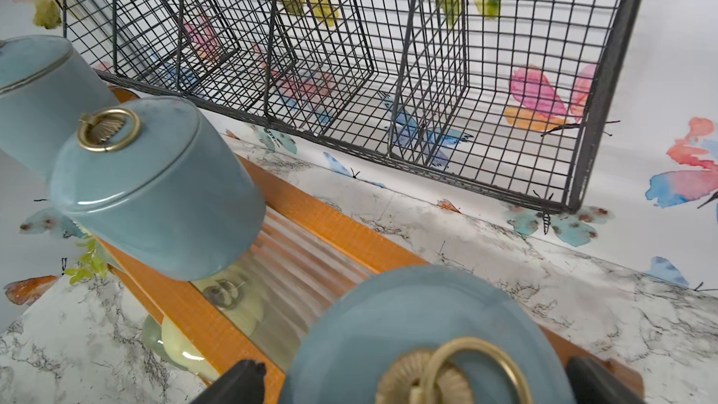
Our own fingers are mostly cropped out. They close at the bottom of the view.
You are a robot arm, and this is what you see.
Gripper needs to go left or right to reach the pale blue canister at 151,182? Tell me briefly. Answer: From what I can see, left.
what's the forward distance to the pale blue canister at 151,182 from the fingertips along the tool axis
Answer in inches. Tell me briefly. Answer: Roughly 2.8 in ahead of the tips.
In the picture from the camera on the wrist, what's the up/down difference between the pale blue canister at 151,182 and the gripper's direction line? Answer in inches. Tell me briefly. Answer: Around 1.1 in up, I think.
